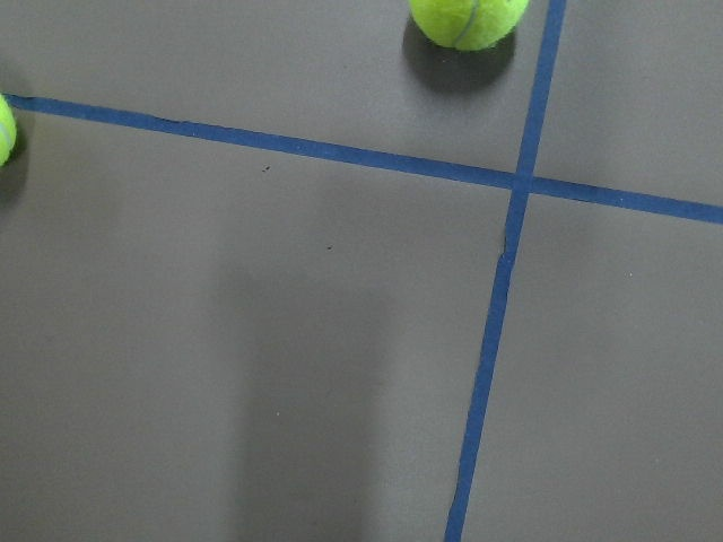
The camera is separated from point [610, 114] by 12.3 inches.
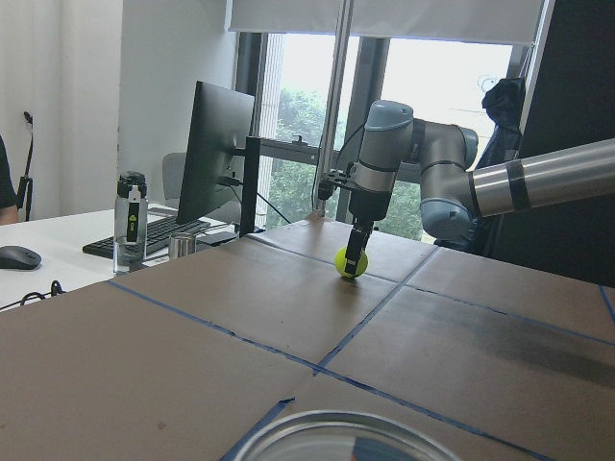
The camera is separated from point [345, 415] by 19.2 inches.
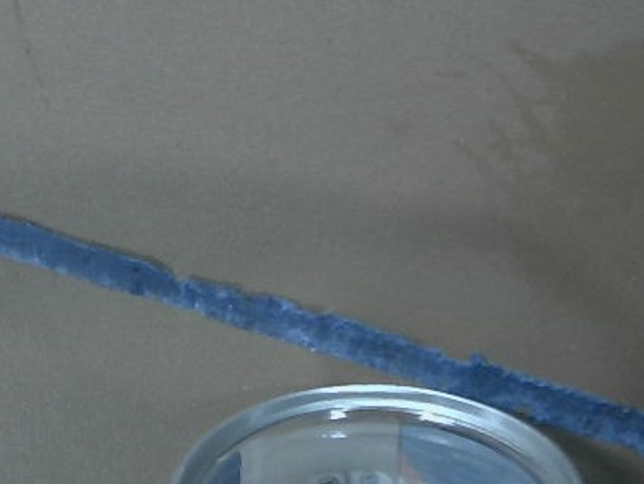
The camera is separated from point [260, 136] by 6.5 inches.
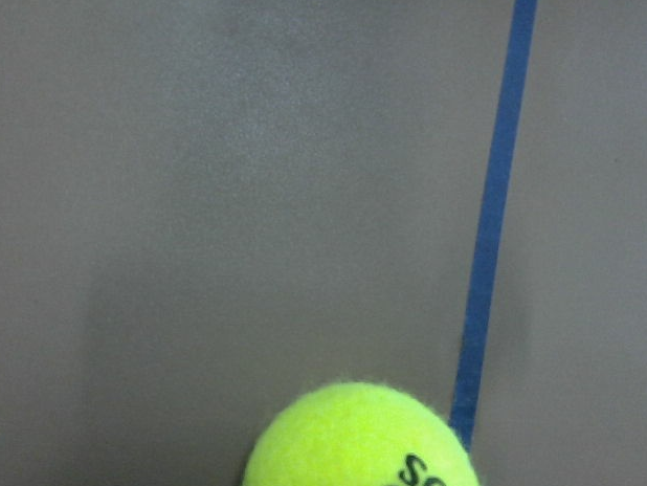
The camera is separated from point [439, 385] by 7.1 inches.
